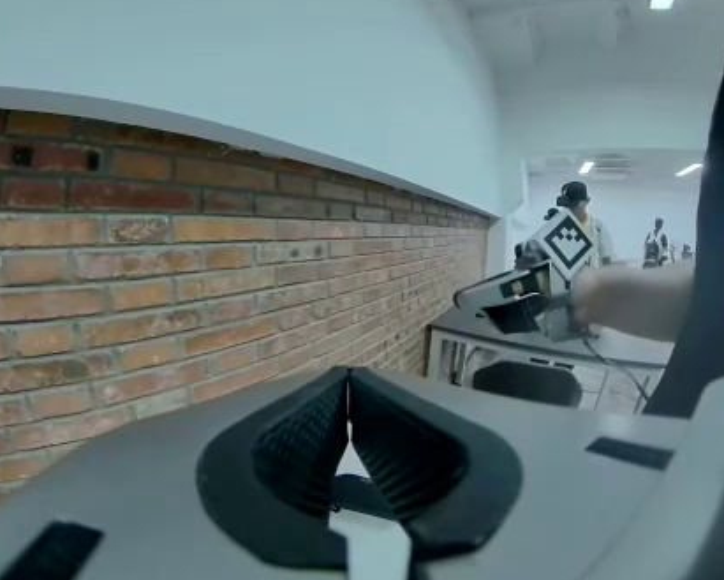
Seen from the camera, the point at x=280, y=34 lies at a depth of 0.346 m.
Going straight from the point at x=425, y=108 to the point at x=472, y=103 covers 0.921 m.
Along the camera's viewing axis, the point at x=538, y=43 is 1.844 m out.
In camera coordinates, the point at x=472, y=103 has a depth of 1.430 m.
